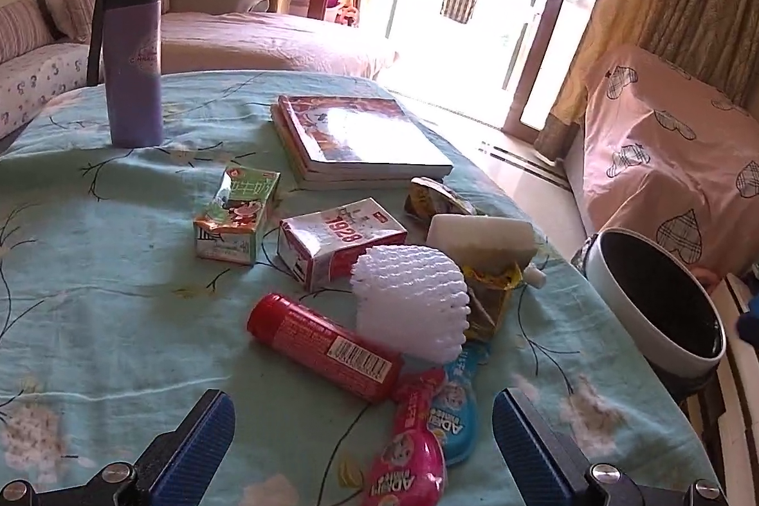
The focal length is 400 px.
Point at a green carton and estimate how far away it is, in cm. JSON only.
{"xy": [236, 214], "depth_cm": 27.6}
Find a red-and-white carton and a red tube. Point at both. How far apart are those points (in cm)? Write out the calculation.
Red-and-white carton: pixel (338, 239), depth ~ 27.6 cm
Red tube: pixel (325, 346), depth ~ 21.4 cm
Gap in the image plane ~ 6.5 cm
Depth gap = 27.6 - 21.4 = 6.2 cm
Total distance = sqrt(gap in the image plane**2 + depth gap**2) = sqrt(6.5**2 + 6.2**2) = 9.0 cm
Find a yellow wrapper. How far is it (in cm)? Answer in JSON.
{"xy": [492, 284], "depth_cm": 24.6}
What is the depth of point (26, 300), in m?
0.213
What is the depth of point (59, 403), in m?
0.174
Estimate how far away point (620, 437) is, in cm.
22.0
